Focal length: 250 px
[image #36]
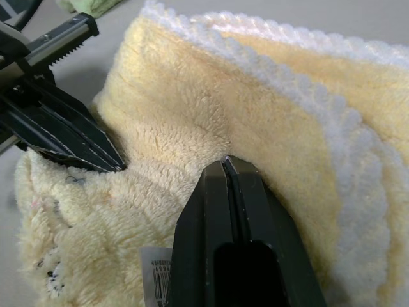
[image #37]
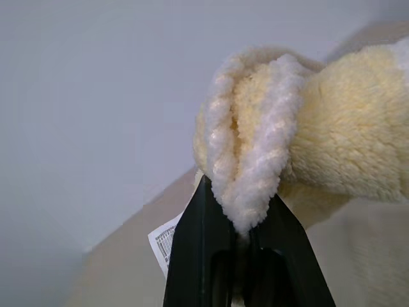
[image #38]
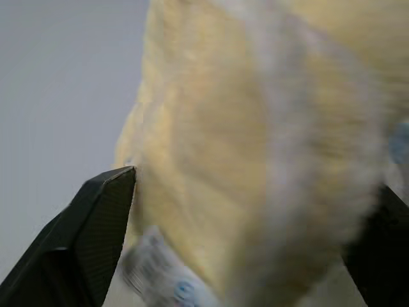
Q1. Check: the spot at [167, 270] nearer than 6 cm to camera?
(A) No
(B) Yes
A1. (A) No

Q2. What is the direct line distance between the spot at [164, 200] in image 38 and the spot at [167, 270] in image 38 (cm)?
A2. 2.3 cm

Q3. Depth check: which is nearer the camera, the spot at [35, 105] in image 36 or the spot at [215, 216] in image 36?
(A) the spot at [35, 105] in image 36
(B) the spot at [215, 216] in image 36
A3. (B) the spot at [215, 216] in image 36

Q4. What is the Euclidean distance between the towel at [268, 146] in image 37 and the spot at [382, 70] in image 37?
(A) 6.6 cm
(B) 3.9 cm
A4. (B) 3.9 cm

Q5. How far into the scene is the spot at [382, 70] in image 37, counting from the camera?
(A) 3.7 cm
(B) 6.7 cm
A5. (B) 6.7 cm

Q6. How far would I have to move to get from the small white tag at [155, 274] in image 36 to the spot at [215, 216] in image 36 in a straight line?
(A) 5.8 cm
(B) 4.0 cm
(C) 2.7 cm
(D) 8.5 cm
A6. (C) 2.7 cm

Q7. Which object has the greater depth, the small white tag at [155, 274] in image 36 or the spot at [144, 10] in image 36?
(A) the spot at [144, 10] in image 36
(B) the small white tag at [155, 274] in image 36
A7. (A) the spot at [144, 10] in image 36

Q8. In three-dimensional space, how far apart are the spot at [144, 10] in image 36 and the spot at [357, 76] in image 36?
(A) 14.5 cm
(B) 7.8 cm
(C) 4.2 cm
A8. (B) 7.8 cm

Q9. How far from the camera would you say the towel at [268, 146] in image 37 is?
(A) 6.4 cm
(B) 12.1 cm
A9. (A) 6.4 cm

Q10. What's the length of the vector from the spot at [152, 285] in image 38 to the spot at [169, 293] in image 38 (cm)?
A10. 0.9 cm

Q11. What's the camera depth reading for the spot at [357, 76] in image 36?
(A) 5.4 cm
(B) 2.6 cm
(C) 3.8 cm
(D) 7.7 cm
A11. (D) 7.7 cm

